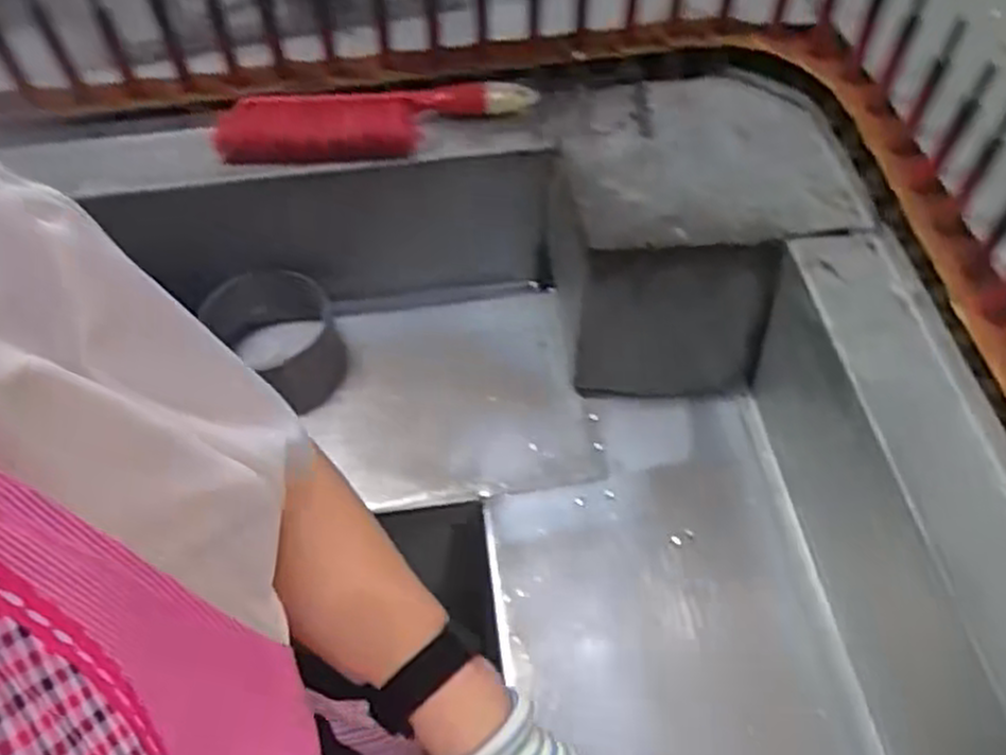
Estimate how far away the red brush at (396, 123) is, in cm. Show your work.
Edge pixels: (214, 127), (530, 107)
Physical size across the view ≈ 31.4 cm
Size in pixels = √((530 - 214)² + (127 - 107)²) = 317 px
Focal length ≈ 840 px
Depth = focal length · physical size / size in pixels = 840 · 31.4 / 317 = 83.2 cm
